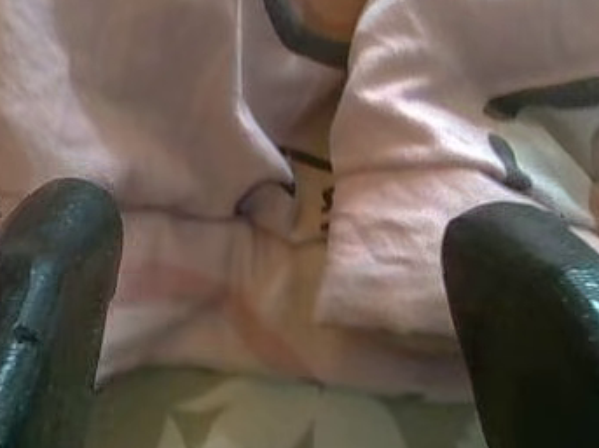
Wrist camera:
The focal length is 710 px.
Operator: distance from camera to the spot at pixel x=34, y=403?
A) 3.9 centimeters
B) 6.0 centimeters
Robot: B) 6.0 centimeters
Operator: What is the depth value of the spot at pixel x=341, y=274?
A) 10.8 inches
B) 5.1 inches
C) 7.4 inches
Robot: C) 7.4 inches
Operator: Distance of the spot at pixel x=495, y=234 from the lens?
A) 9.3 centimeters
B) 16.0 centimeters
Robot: A) 9.3 centimeters
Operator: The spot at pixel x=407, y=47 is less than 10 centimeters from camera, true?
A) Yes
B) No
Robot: B) No
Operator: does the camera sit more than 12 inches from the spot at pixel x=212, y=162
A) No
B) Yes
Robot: A) No
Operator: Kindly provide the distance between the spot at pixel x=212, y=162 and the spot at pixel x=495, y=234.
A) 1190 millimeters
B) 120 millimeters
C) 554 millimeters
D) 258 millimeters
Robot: B) 120 millimeters
